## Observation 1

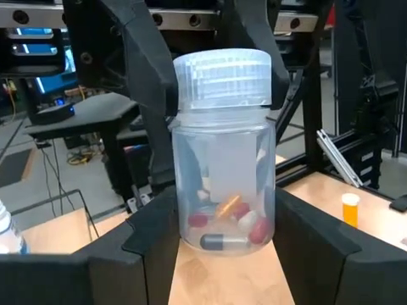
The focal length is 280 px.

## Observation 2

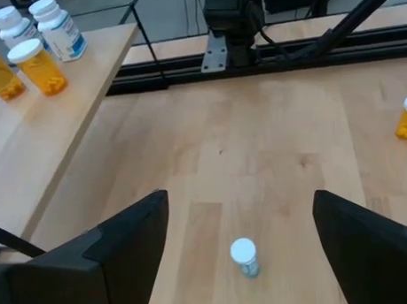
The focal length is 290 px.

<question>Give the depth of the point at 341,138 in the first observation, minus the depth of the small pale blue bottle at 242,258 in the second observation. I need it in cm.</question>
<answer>49.3</answer>
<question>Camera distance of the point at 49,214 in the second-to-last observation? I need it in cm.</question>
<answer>230.3</answer>
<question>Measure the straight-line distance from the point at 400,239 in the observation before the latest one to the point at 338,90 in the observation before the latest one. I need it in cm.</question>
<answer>229.7</answer>
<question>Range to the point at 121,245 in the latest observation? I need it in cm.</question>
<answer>6.6</answer>
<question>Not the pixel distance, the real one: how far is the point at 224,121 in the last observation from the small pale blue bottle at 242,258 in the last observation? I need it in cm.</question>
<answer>27.2</answer>
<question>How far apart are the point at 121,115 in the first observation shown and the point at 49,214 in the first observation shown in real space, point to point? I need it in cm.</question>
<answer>171.7</answer>
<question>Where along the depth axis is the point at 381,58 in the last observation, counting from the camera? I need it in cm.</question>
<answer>49.3</answer>
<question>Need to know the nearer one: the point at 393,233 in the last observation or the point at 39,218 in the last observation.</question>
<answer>point at 393,233 in the last observation</answer>
